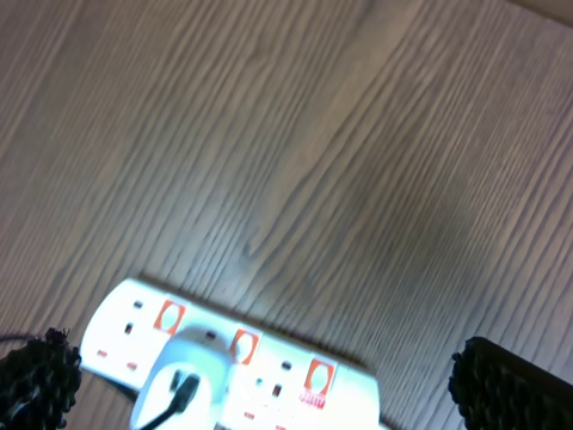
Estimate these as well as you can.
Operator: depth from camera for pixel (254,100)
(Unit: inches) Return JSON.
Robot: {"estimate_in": 11.5}
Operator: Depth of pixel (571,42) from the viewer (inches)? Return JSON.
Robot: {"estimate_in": 11.4}
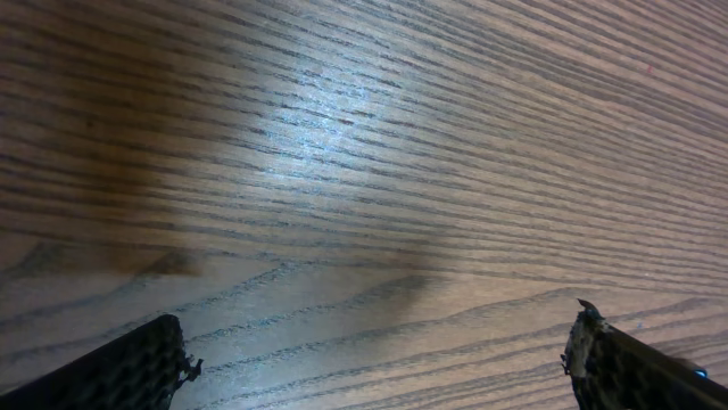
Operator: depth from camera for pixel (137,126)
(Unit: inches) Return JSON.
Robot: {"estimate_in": 3.9}
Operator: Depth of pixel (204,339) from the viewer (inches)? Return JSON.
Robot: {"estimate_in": 4.7}
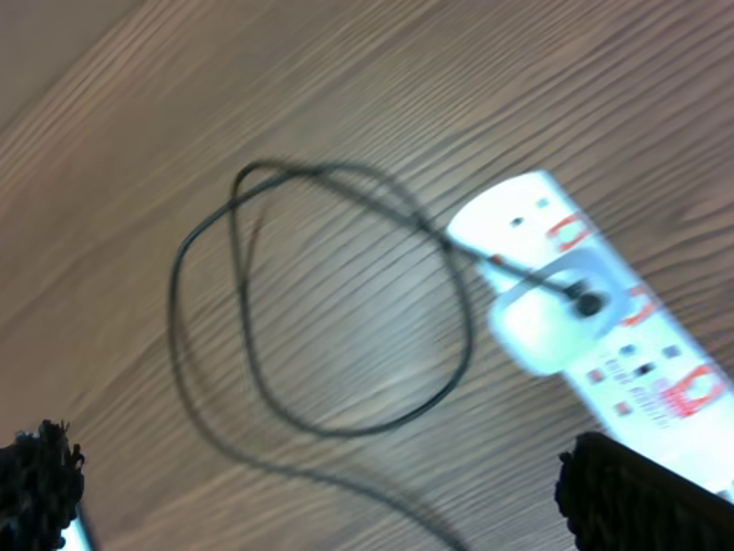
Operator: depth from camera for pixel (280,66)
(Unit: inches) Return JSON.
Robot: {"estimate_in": 14.7}
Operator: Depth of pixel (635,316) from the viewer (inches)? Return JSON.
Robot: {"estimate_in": 11.4}
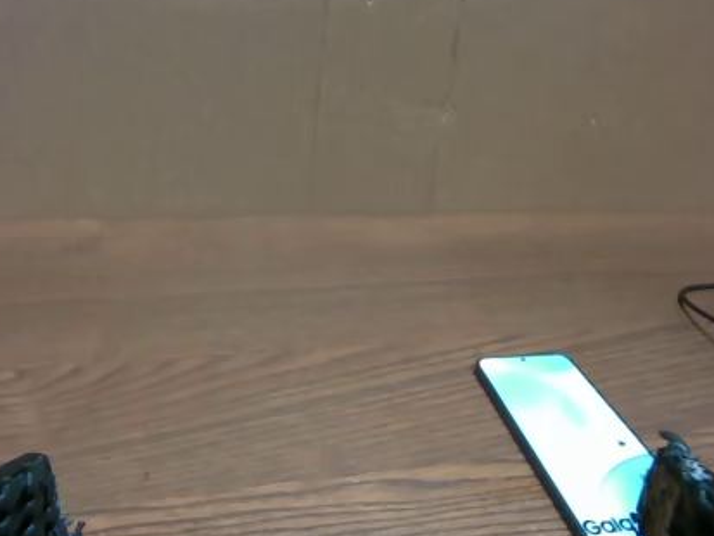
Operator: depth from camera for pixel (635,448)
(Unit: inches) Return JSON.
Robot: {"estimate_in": 13.5}
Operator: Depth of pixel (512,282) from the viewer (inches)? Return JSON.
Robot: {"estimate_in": 21.3}
